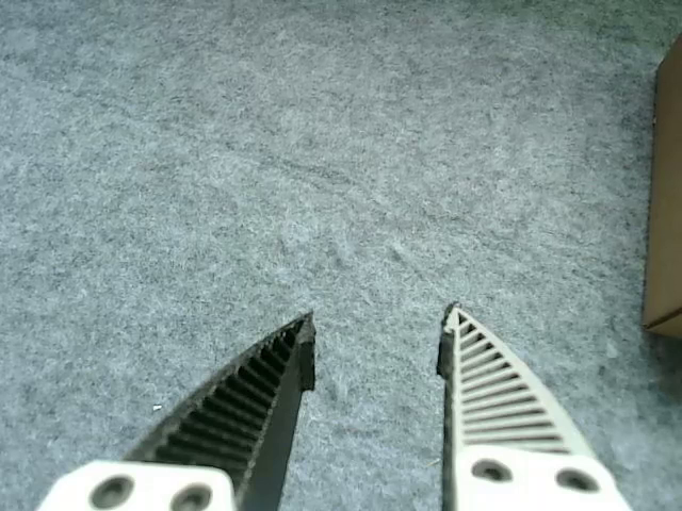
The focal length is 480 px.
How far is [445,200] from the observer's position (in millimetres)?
221

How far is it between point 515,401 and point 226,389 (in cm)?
5.8

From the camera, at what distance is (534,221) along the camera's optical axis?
0.214 metres

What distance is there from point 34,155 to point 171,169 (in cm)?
7.3

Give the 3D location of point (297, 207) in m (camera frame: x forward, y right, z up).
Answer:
(0.223, -0.020, 0.022)

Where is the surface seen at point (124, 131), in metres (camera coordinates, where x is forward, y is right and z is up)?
(0.249, -0.111, 0.063)

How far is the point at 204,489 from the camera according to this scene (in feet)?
0.239

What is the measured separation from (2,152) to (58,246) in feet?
0.232

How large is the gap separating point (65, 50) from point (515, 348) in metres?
0.289

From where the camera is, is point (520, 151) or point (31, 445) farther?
point (520, 151)

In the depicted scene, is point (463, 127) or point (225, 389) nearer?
point (225, 389)

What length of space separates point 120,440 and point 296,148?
14.8 centimetres

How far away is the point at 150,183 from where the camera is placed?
233 mm

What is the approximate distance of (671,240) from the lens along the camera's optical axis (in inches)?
7.27

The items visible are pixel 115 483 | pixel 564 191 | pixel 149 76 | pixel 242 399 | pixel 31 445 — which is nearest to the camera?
pixel 115 483

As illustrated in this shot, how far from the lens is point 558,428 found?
86 mm

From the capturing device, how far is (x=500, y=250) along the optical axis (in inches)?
8.20

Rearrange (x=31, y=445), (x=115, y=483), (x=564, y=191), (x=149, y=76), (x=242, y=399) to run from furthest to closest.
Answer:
1. (x=149, y=76)
2. (x=564, y=191)
3. (x=31, y=445)
4. (x=242, y=399)
5. (x=115, y=483)

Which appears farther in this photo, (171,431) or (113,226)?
(113,226)

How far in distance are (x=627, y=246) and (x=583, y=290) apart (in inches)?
1.17

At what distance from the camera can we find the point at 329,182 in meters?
0.229

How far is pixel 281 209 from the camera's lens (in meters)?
0.223

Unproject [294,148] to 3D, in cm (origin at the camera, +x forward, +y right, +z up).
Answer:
(23.8, -2.3, 5.2)
